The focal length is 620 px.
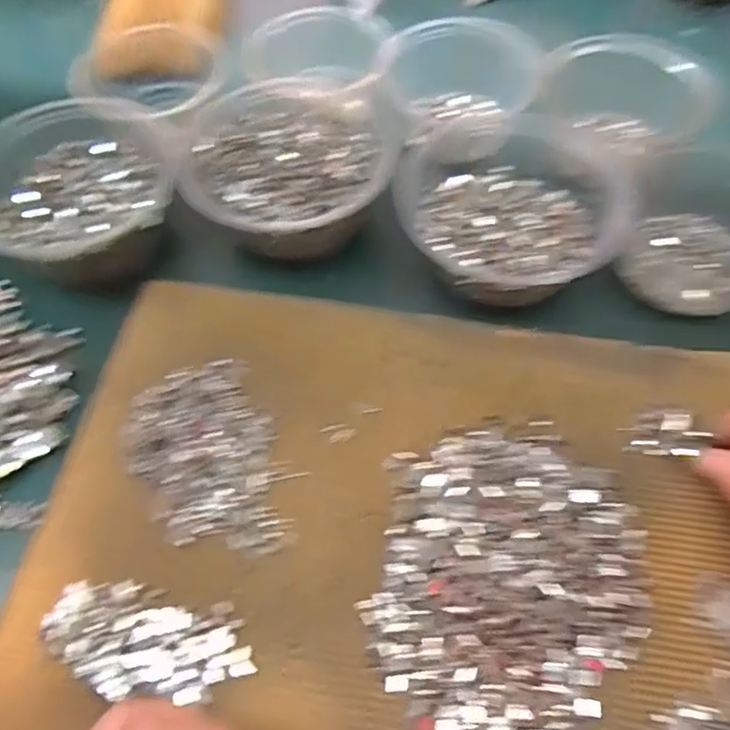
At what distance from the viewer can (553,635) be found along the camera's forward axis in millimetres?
293

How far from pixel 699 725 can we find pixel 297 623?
0.613 ft

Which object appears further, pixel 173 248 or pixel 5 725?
pixel 173 248

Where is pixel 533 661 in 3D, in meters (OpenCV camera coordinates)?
(0.078, 0.137, 0.289)

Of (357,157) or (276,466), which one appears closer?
(276,466)

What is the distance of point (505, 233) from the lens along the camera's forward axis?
1.276ft

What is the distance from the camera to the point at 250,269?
0.457m

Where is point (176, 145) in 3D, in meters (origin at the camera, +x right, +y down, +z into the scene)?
(-0.123, -0.143, 0.406)

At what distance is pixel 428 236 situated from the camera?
1.245 ft

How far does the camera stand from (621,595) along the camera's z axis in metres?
0.300

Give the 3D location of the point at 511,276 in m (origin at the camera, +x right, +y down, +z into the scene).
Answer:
(0.086, -0.052, 0.366)

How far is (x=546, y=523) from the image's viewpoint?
31.1cm

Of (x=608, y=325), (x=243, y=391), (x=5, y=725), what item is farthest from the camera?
(x=608, y=325)

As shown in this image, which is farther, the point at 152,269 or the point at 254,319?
the point at 152,269

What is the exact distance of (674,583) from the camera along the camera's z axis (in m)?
0.314

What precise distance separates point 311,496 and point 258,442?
0.141ft

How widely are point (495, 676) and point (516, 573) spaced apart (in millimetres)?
47

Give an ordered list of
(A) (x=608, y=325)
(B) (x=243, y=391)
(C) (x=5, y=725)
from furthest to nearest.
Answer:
(A) (x=608, y=325) > (B) (x=243, y=391) > (C) (x=5, y=725)

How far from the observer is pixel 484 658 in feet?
0.949

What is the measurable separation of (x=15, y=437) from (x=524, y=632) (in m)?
0.296

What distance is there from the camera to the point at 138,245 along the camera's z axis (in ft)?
1.441

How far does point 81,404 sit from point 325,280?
0.599ft

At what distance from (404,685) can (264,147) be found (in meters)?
0.327
